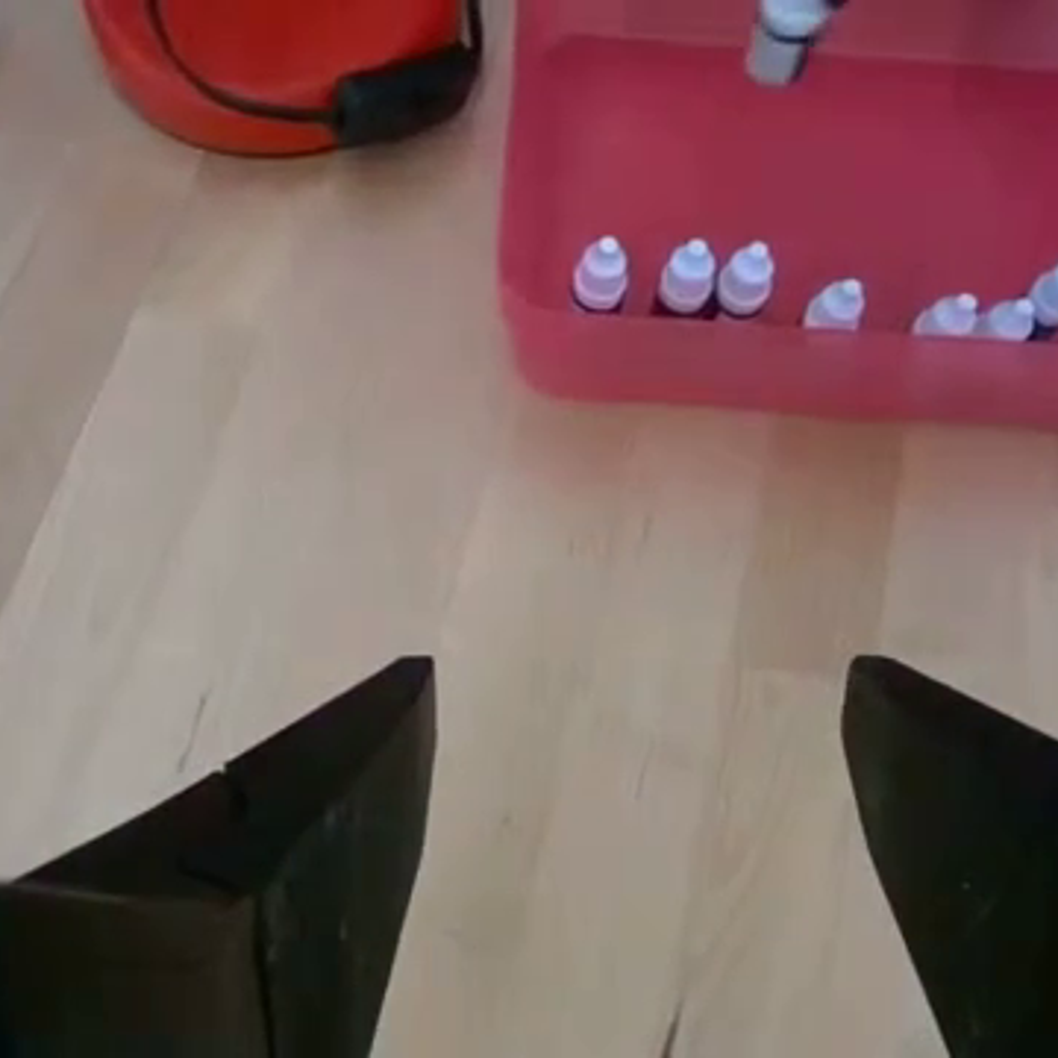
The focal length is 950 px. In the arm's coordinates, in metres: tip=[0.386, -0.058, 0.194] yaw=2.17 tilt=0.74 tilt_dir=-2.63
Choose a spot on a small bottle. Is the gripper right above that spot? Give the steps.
Small bottle: at (601, 277)
Going straight down, the gripper lands at: (518, 840)
Offset right in the picture ~ 0.022 m
Offset up in the picture ~ 0.175 m
Picture right, in the arm's axes = (cos(yaw), sin(yaw)) = (cos(2.17), sin(2.17)) = (-0.564, 0.826)
Picture up, in the arm's axes = (-sin(yaw), cos(yaw)) = (-0.826, -0.564)
Move = offset right * picture right + offset up * picture up = 0.022 * (-0.564, 0.826) + 0.175 * (-0.826, -0.564) = (-0.157, -0.081) m
Goal = tip + move = (0.386, -0.058) + (-0.157, -0.081) = (0.229, -0.139) m
Distance to move = sqrt((-0.157)**2 + (-0.081)**2) = 0.177 m
Lined up (within 0.02 m)? 0.177 >= 0.02, so no
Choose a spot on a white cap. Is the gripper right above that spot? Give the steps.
White cap: at (947, 321)
Going straight down, the gripper lands at: (518, 840)
Offset right in the picture ~ 0.138 m
Offset up in the picture ~ 0.161 m
Picture right, in the arm's axes = (cos(yaw), sin(yaw)) = (cos(2.17), sin(2.17)) = (-0.564, 0.826)
Picture up, in the arm's axes = (-sin(yaw), cos(yaw)) = (-0.826, -0.564)
Move = offset right * picture right + offset up * picture up = 0.138 * (-0.564, 0.826) + 0.161 * (-0.826, -0.564) = (-0.211, 0.023) m
Goal = tip + move = (0.386, -0.058) + (-0.211, 0.023) = (0.175, -0.035) m
Distance to move = sqrt((-0.211)**2 + 0.023**2) = 0.212 m
Lined up (within 0.02 m)? 0.212 >= 0.02, so no
